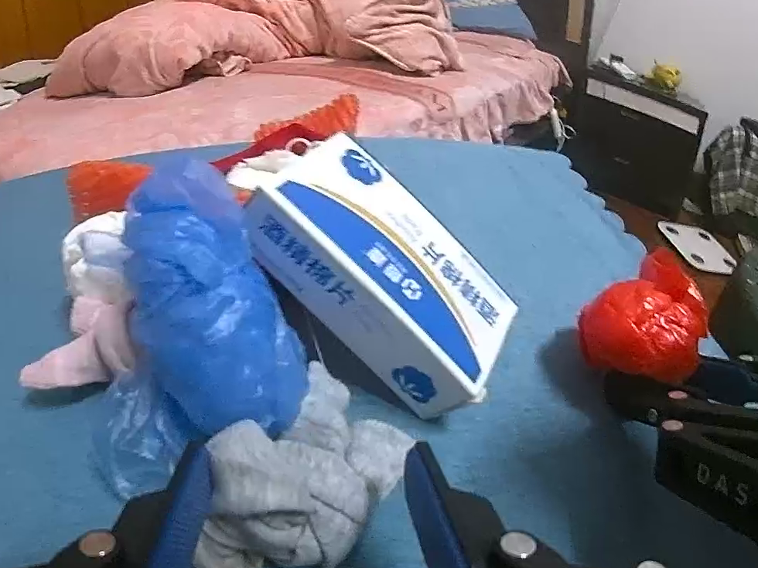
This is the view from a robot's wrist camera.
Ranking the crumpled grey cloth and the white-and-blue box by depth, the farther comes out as the white-and-blue box.
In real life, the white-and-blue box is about one hundred four millimetres long.
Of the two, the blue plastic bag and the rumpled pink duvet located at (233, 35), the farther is the rumpled pink duvet.
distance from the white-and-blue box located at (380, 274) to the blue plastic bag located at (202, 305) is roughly fifty-nine millimetres
